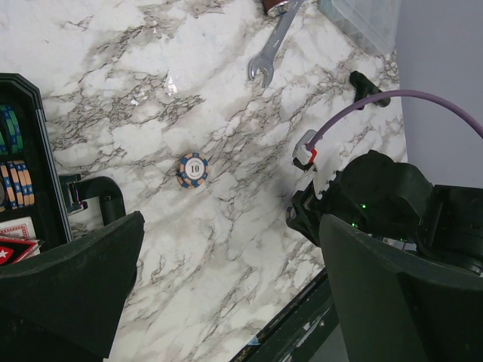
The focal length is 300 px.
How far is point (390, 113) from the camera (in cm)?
70.4
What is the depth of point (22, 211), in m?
0.252
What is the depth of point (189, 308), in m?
0.399
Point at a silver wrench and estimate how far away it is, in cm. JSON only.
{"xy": [262, 62], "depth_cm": 43.6}
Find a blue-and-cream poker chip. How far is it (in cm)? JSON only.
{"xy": [193, 170], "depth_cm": 37.4}
